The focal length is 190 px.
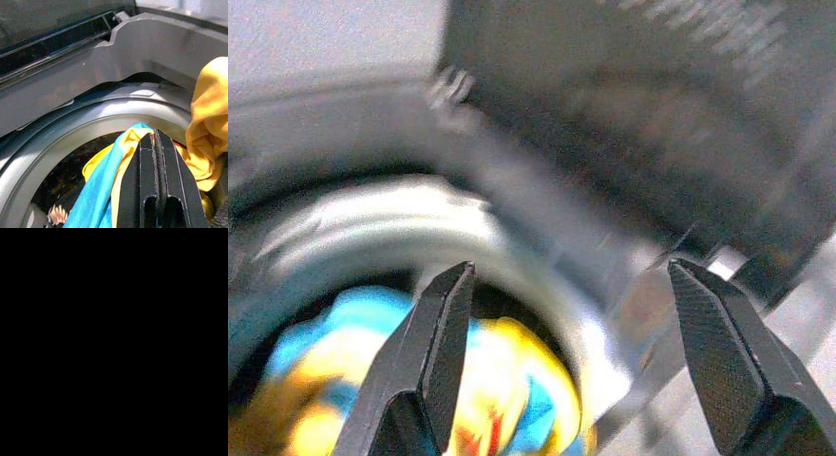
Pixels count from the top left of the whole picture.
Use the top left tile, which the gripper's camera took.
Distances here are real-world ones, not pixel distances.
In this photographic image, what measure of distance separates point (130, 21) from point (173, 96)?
5.70 inches

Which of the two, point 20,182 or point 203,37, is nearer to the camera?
point 203,37

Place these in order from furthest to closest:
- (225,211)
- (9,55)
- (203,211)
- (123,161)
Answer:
(123,161) → (9,55) → (225,211) → (203,211)

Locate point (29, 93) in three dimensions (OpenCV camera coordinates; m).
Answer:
(-0.116, -0.029, 0.274)

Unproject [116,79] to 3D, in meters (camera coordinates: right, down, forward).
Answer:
(0.004, -0.059, 0.332)

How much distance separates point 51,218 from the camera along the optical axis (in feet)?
1.311

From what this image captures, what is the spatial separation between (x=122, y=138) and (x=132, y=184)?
0.236 m

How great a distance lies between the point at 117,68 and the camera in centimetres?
31.7

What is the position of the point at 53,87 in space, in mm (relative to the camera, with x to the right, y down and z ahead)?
(-87, -39, 287)

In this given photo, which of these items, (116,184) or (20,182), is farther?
(20,182)

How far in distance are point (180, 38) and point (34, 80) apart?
0.669ft

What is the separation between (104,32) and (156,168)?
0.263 metres

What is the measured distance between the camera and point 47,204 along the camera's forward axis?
0.418 metres

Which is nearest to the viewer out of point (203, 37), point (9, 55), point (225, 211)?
point (225, 211)

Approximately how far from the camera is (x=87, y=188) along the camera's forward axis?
12.35 inches

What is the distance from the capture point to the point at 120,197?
7.0 centimetres

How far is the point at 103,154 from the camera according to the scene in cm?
40.7

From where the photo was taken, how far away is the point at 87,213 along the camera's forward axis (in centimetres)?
27.0

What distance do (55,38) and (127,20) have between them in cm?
10.8

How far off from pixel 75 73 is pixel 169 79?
0.144 m

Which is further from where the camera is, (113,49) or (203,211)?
(113,49)

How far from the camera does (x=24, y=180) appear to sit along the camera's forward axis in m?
0.355

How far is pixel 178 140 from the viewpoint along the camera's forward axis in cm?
36.1
